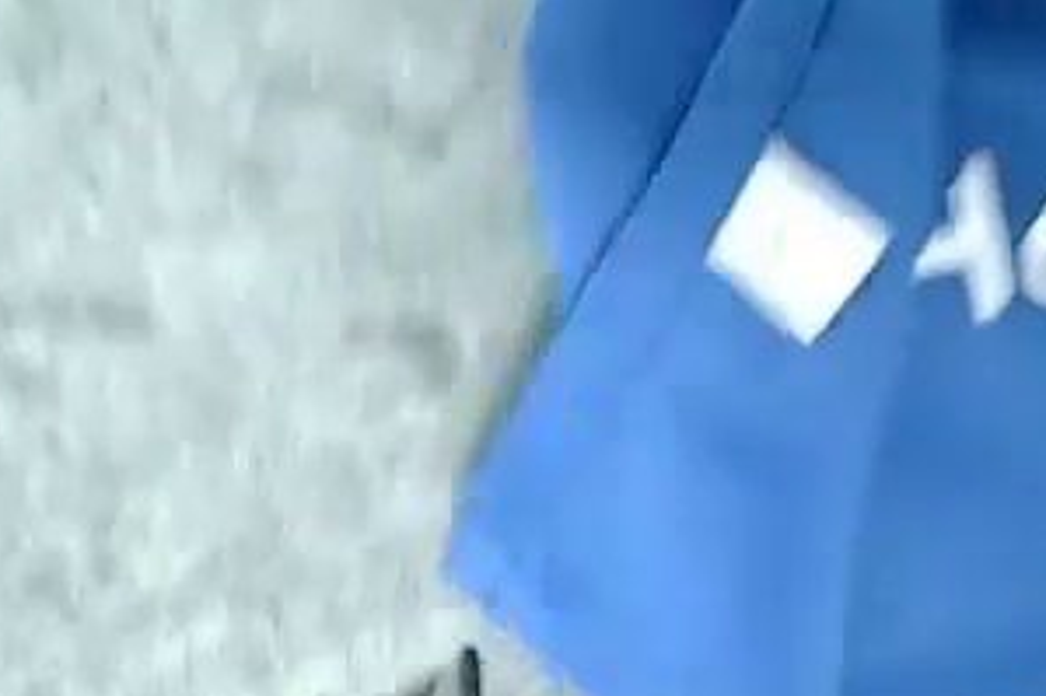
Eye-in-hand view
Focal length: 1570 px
- Is the breadth of the small white label at (802, 246) smaller than 0.35 inches? Write 1 for yes and 0 for no.
- 0
- How far off is the small white label at (802, 246) from whoever took this picture, in inches?
- Somewhere near 8.8 inches.
